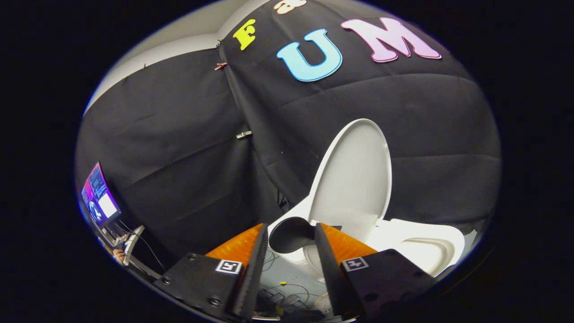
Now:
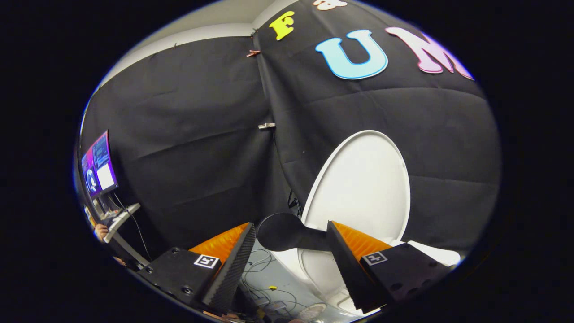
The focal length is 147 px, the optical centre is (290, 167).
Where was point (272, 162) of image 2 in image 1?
[255, 167]
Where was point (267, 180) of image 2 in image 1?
[254, 185]
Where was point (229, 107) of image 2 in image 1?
[206, 122]
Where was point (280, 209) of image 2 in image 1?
[271, 209]
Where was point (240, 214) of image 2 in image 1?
[235, 220]
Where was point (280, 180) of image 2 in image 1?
[267, 182]
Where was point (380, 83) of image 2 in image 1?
[337, 80]
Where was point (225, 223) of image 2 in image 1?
[224, 231]
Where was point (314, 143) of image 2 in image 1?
[289, 144]
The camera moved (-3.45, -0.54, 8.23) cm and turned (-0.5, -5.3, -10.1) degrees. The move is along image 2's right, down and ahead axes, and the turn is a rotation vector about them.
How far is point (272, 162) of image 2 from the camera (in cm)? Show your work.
In image 1: (255, 167)
Lens distortion: small
Corrected for the turn = (255, 167) rotated by (0.5, 5.3, 10.1) degrees = (270, 161)
Shift in x = 270 - 272 = -2 px, too small to triangulate
Estimated depth ≈ 127.3 cm
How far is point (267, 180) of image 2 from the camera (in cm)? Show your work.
In image 1: (254, 185)
Lens distortion: small
Corrected for the turn = (254, 185) rotated by (0.5, 5.3, 10.1) degrees = (266, 178)
Shift in y = 178 - 180 = -2 px, too small to triangulate
Estimated depth ≈ 125.8 cm
